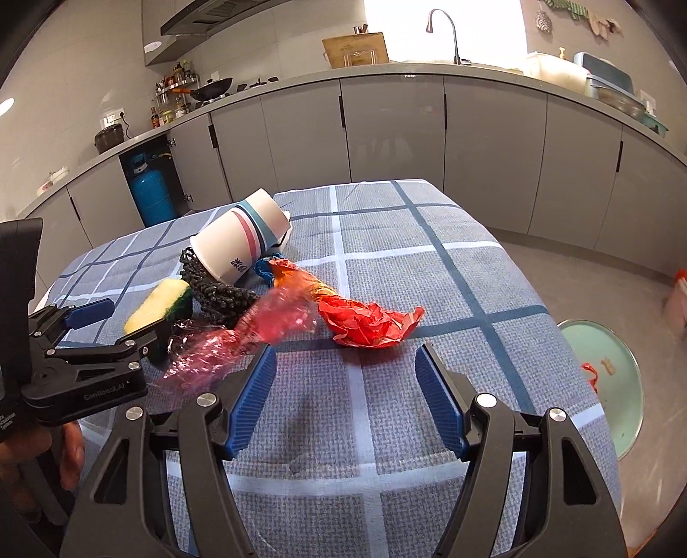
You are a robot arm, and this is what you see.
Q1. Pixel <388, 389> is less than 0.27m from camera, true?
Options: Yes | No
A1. Yes

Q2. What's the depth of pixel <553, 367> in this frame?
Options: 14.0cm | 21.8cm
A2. 14.0cm

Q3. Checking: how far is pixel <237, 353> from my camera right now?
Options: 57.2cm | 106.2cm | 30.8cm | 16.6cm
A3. 16.6cm

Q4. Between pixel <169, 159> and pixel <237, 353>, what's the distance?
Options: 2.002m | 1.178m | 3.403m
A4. 2.002m

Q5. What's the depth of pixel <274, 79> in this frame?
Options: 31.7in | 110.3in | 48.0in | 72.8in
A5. 48.0in

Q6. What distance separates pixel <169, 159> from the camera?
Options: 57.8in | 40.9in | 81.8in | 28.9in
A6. 57.8in

